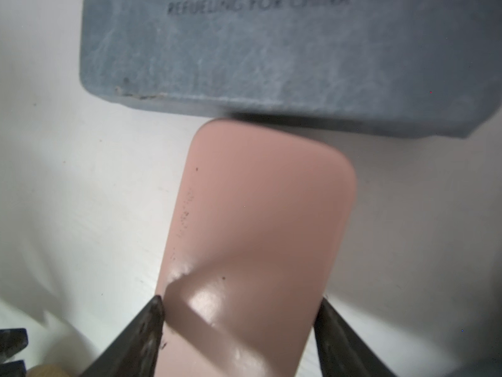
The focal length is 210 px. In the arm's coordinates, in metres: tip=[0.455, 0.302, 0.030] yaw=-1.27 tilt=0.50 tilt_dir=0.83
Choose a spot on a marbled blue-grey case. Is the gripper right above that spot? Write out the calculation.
Marbled blue-grey case: pixel (290, 59)
Going straight down, the gripper lands at: (233, 308)
Offset right in the image ≈ 0.023 m
Offset up in the image ≈ 0.092 m
Image right, in the arm's axes = (cos(yaw), sin(yaw)) = (cos(-1.27), sin(-1.27)) = (0.296, -0.955)
Image up, in the arm's axes = (-sin(yaw), cos(yaw)) = (0.955, 0.296)
Move = offset right × image right + offset up × image up = 0.023 × (0.296, -0.955) + 0.092 × (0.955, 0.296) = (0.095, 0.005) m
Goal = tip + move = (0.455, 0.302) + (0.095, 0.005) = (0.550, 0.307) m
Length of the move = √(0.095² + 0.005²) = 0.095 m
Lined up (within 0.02 m)? 0.095 ≥ 0.02, so no
